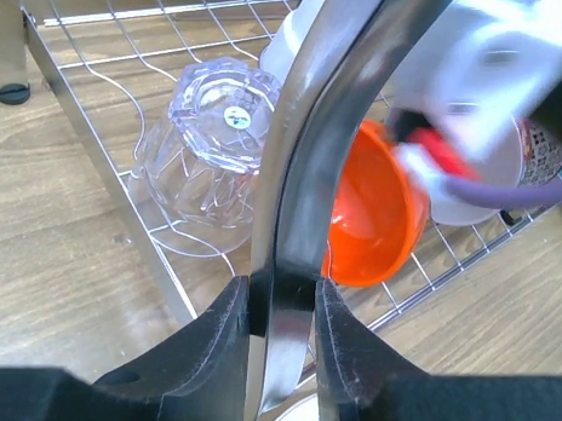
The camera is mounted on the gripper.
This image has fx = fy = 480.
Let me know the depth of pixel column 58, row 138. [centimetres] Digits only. 34.1
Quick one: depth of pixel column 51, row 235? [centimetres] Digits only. 30.9
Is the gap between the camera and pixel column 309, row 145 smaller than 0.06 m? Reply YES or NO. NO
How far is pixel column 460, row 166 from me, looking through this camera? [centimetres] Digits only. 15.7
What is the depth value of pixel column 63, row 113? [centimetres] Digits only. 35.0
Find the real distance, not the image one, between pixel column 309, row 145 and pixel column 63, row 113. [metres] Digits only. 0.298
